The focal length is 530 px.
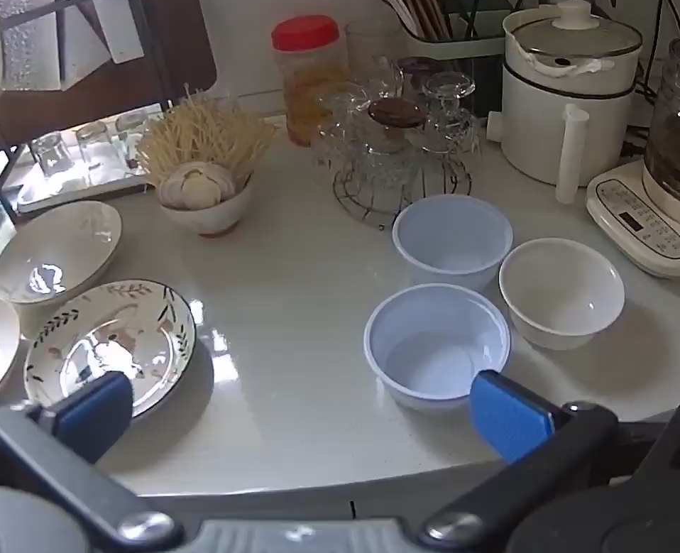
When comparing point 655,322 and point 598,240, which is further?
point 598,240

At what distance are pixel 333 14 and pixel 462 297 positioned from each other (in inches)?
18.67

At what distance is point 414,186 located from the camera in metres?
0.566

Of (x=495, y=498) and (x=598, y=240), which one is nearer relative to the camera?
(x=495, y=498)

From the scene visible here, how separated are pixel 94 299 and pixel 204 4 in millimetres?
440

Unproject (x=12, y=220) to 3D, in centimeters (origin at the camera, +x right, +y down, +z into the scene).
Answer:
(-48.2, -7.8, 66.5)

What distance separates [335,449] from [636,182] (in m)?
0.453

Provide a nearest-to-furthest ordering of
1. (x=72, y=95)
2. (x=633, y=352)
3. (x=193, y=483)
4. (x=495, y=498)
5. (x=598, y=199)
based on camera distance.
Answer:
(x=495, y=498) → (x=193, y=483) → (x=633, y=352) → (x=598, y=199) → (x=72, y=95)

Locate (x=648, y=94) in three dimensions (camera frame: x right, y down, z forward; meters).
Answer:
(0.527, -0.296, 0.740)

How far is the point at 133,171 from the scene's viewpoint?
696 mm

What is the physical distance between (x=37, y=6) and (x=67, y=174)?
0.295m

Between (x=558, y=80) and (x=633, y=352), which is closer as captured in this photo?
(x=633, y=352)

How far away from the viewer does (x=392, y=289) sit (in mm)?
520

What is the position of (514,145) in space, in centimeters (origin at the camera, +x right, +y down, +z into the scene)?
(22.0, -16.1, 61.9)

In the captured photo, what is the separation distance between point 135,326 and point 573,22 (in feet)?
1.920

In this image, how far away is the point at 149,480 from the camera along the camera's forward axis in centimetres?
39.2

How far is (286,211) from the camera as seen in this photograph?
0.625m

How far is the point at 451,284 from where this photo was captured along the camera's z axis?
453 millimetres

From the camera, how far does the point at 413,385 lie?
43.4 centimetres

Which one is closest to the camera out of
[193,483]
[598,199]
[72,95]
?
[193,483]

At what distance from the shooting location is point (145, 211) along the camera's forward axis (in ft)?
2.162

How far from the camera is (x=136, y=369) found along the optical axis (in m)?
0.466

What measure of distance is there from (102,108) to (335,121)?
1.165 feet
